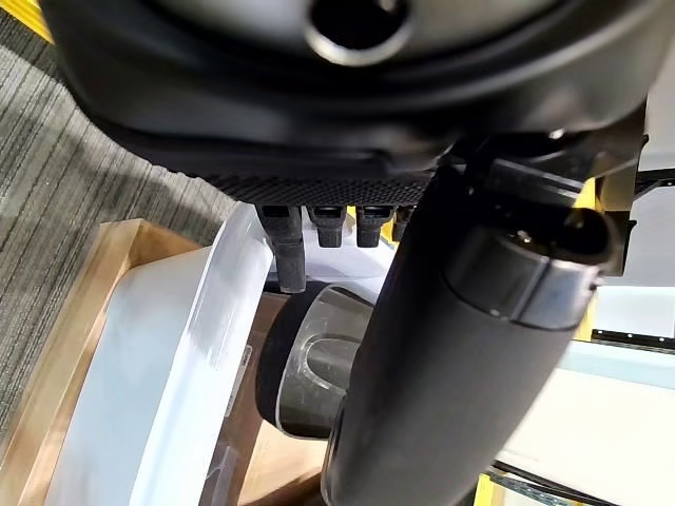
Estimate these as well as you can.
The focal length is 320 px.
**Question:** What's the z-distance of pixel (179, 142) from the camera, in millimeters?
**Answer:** 53

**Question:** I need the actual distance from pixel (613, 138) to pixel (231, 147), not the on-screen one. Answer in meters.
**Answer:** 0.06

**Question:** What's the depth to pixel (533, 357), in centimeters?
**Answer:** 5

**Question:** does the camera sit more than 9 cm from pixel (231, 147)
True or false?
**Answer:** False.

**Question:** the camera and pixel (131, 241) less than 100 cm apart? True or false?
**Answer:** True.

